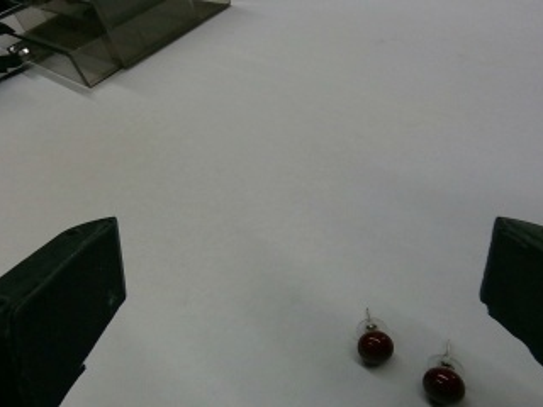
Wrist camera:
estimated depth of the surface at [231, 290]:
15 centimeters.
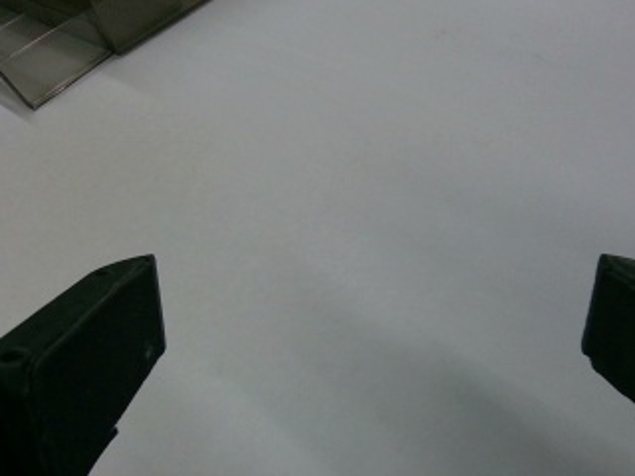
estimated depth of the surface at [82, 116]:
26 centimeters.
